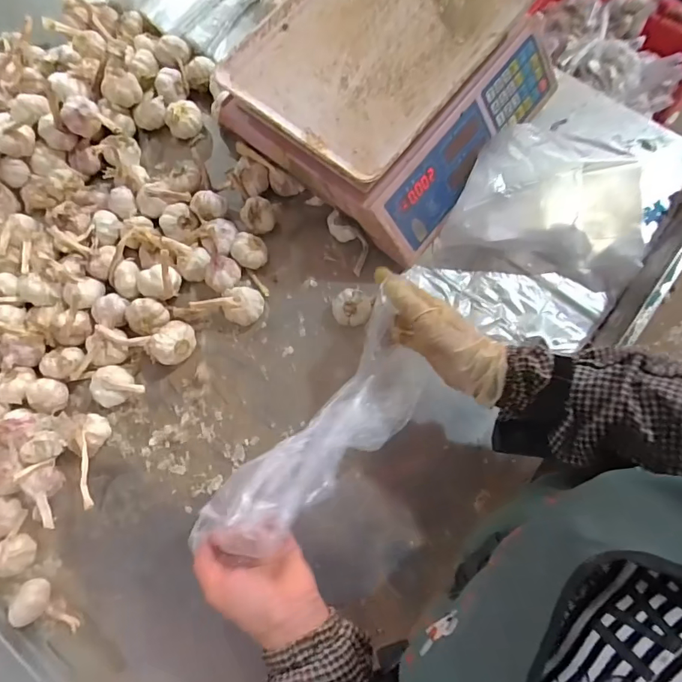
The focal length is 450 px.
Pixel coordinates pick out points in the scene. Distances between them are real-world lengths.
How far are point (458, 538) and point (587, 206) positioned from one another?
1.333ft

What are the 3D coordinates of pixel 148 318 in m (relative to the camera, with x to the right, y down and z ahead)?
(-0.233, -0.027, 0.545)

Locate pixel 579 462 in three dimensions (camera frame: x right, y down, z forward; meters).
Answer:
(0.202, 0.103, 0.383)

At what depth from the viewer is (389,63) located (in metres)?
0.509

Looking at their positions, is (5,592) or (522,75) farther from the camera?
(522,75)

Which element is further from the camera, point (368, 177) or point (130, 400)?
point (130, 400)

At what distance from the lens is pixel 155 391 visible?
0.562 metres

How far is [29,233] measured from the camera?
57.1 cm

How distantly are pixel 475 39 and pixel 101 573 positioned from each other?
0.740 m

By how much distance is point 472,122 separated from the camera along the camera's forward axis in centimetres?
54.0

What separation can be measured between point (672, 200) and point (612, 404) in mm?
388

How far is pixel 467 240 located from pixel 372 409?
0.240m

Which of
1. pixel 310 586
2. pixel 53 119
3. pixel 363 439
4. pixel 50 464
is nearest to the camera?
pixel 310 586

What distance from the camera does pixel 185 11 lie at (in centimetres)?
63.2

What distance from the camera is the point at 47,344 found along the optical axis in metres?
0.556

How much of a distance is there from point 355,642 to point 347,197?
440mm

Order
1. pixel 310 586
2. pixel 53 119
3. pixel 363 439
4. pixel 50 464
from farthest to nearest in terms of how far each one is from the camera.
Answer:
pixel 53 119 → pixel 50 464 → pixel 363 439 → pixel 310 586

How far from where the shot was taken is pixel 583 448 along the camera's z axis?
0.376 metres

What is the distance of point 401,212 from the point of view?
1.746 feet

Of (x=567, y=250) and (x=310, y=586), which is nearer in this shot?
(x=310, y=586)

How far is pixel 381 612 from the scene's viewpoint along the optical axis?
492 mm

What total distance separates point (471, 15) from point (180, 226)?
1.391 ft

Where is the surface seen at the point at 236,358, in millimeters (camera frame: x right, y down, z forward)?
(-132, 21, 566)
